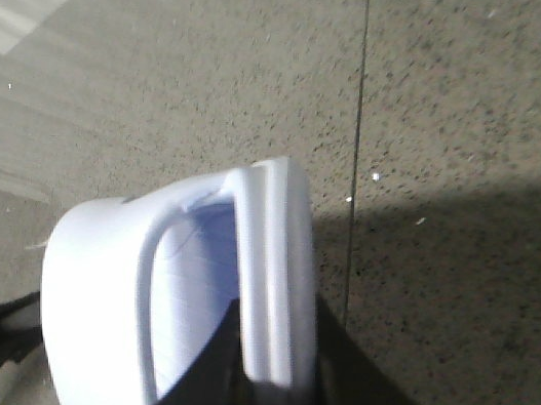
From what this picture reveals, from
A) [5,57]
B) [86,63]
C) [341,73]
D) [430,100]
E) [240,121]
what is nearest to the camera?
[430,100]

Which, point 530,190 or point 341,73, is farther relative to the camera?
point 341,73

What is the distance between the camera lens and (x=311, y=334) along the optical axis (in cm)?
9.2

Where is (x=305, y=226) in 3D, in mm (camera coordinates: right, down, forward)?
(7, 5, 97)

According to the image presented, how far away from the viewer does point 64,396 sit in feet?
0.54

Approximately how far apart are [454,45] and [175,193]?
0.662ft

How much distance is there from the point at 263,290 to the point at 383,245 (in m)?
0.19

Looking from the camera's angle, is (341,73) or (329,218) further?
(341,73)

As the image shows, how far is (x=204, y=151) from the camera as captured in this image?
0.41 m

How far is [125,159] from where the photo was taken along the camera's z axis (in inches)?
19.64

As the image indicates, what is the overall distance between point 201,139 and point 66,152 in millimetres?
275

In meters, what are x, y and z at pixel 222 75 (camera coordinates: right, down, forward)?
(-0.041, -0.107, 0.424)

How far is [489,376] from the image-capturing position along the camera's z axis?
8.38 inches

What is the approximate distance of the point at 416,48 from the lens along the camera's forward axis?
11.44 inches

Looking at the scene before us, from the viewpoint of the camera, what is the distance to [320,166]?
31.4 cm

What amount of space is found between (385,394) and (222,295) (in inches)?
3.02

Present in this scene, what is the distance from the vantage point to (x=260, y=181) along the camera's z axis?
10.0 cm

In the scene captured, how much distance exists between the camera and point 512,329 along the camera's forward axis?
212 millimetres

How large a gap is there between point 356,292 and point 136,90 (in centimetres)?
36.3

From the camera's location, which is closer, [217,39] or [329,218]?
[329,218]

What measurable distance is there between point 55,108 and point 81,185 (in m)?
0.19

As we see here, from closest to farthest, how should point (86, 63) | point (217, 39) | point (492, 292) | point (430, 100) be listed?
point (492, 292), point (430, 100), point (217, 39), point (86, 63)

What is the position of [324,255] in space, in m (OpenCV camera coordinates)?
(0.031, 0.031, 0.291)
